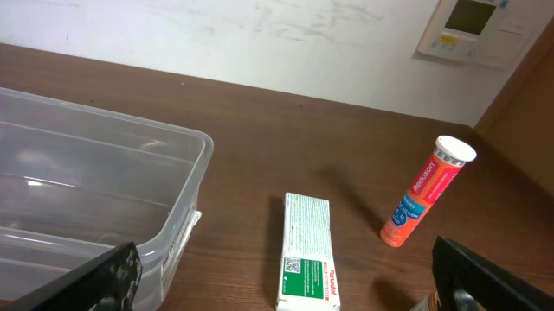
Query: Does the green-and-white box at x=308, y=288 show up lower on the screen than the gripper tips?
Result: Yes.
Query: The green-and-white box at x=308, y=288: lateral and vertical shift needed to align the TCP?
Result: Correction is 1.1 inches right and 4.9 inches down.
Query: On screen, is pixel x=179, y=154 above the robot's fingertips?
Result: Yes.
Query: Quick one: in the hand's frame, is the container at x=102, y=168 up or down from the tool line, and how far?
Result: The gripper should go 2.2 inches down.
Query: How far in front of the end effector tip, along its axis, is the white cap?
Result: Roughly 6.4 inches ahead of the tips.
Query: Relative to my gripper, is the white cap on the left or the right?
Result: I'd say right.
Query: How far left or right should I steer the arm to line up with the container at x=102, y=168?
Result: It's 6.7 inches left.
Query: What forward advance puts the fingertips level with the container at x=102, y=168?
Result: Approx. 6.7 inches.
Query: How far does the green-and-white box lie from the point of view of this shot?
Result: About 9.0 inches.
